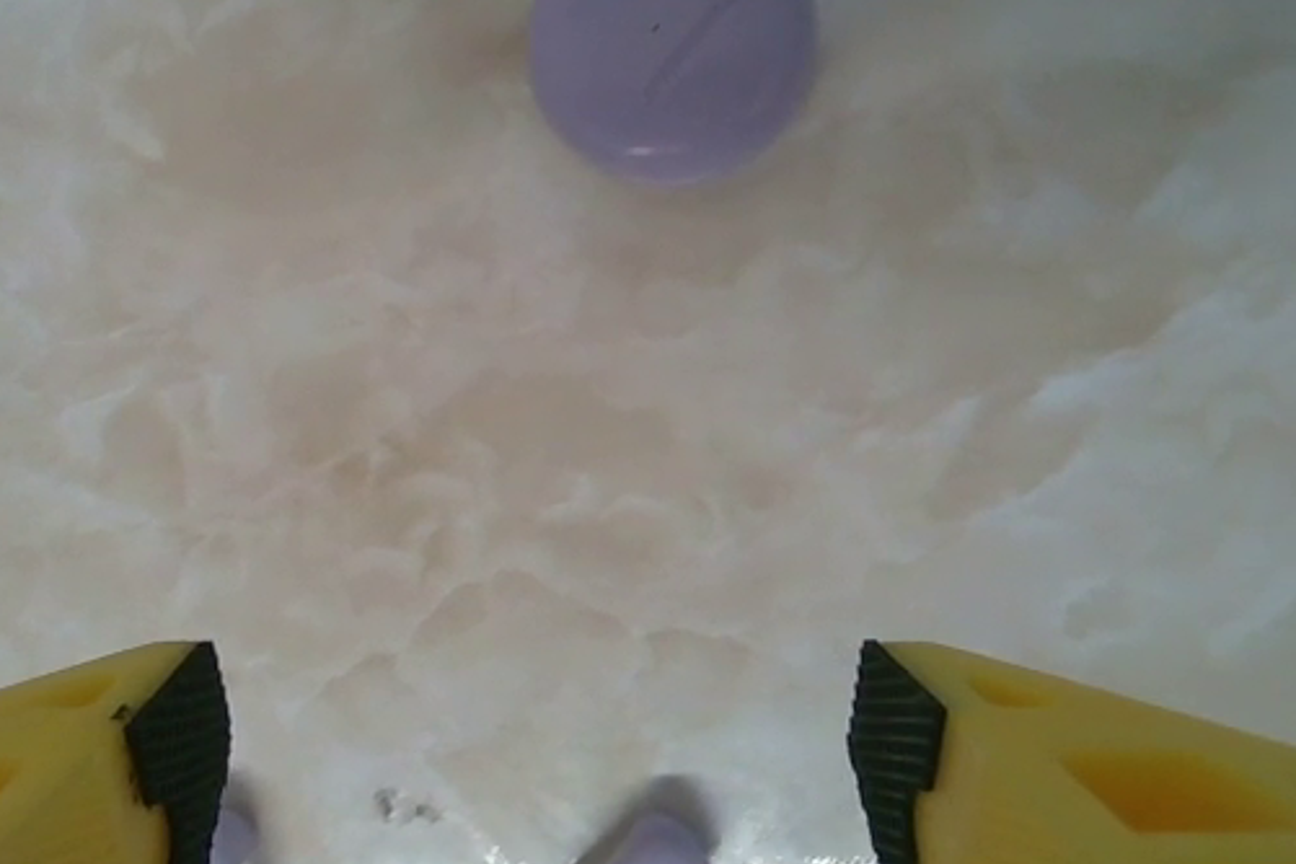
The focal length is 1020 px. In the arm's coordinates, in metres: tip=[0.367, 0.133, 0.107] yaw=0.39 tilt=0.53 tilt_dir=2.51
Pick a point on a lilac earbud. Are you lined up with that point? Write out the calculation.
Lilac earbud: pixel (658, 860)
Going straight down, the gripper lands at: (695, 500)
Gap right in the picture ≈ -0.006 m
Gap up in the picture ≈ -0.064 m
Picture right, in the arm's axes = (cos(yaw), sin(yaw)) = (cos(0.39), sin(0.39)) = (0.925, 0.380)
Picture up, in the arm's axes = (-sin(yaw), cos(yaw)) = (-0.380, 0.925)
Move = gap right * picture right + gap up * picture up = -0.006 * (0.925, 0.380) + (-0.064) * (-0.380, 0.925) = (0.019, -0.061) m
Goal = tip + move = (0.367, 0.133) + (0.019, -0.061) = (0.386, 0.072) m
Length of the move = sqrt(0.019^2 + (-0.061)^2) = 0.064 m
Lined up (within 0.02 m)? 0.064 >= 0.02, so no
